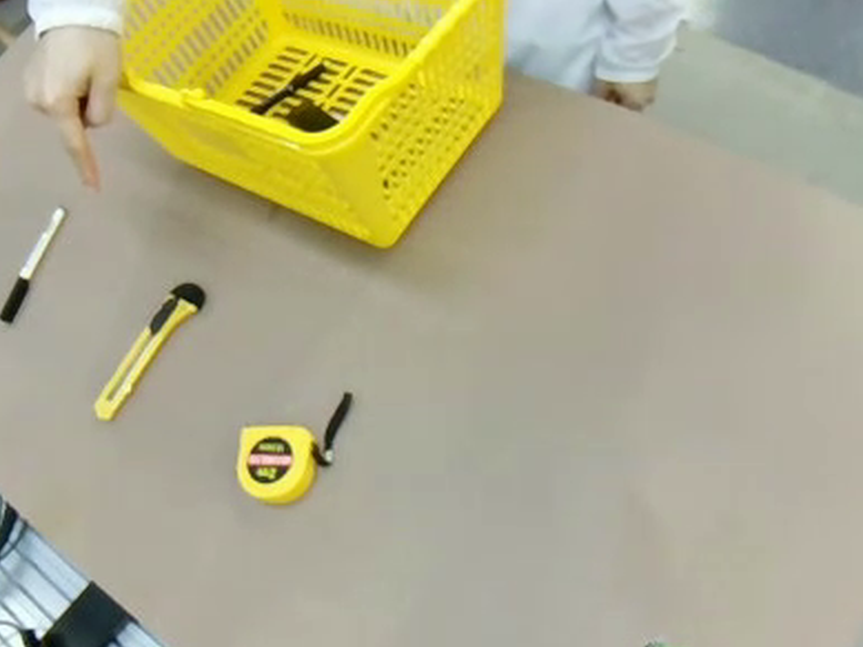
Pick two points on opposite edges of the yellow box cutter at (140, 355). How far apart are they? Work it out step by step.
Physical span: about 14.4 cm
Endpoints: (95, 412), (196, 286)
Apparent span = sqrt((196 - 95)^2 + (412 - 286)^2) = 161 px
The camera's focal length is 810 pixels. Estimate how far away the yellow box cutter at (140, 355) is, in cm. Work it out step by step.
Distance from the camera = focal length * physical span / apparent span = 810 * 14.4 / 161 = 72.4 cm
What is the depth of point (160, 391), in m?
0.677
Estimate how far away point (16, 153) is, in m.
0.854
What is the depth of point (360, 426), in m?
0.622
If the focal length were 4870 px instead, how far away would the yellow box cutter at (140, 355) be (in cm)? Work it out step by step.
Distance from the camera = focal length * physical span / apparent span = 4870 * 14.4 / 161 = 435.6 cm
